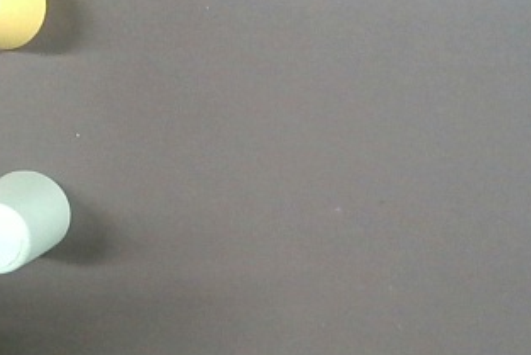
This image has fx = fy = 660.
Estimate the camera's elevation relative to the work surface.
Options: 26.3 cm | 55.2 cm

55.2 cm

